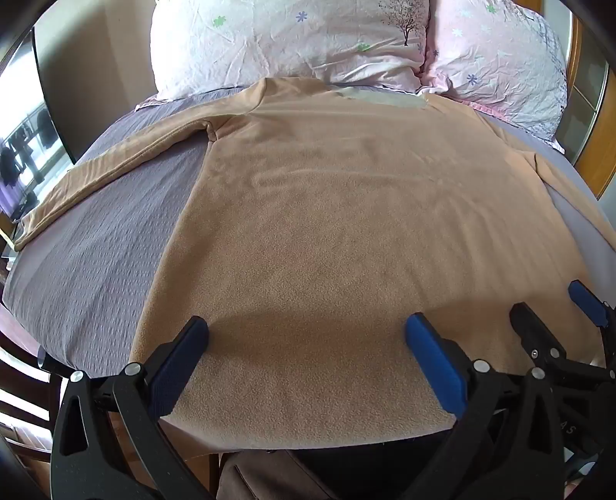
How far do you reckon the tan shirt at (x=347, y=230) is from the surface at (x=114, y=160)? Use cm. roughly 31.0 centimetres
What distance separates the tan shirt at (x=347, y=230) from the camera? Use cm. roughly 15.5 centimetres
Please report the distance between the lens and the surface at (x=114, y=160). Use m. roughly 0.225 metres
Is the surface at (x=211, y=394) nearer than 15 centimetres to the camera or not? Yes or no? yes
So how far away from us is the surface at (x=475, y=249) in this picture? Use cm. roughly 14.8 centimetres
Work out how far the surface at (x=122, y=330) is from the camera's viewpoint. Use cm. roughly 11.2 centimetres
